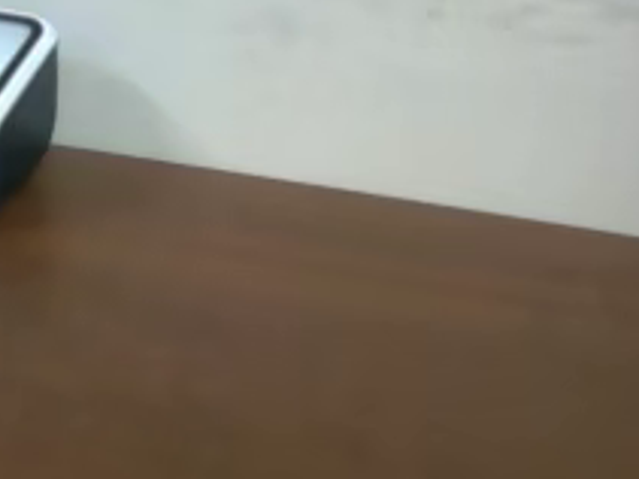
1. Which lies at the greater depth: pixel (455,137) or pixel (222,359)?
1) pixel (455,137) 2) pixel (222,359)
1
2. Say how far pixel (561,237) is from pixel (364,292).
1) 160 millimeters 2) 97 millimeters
1
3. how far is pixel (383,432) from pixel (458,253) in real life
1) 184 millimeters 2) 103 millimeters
1
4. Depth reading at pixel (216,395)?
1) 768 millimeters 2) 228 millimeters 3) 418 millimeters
3
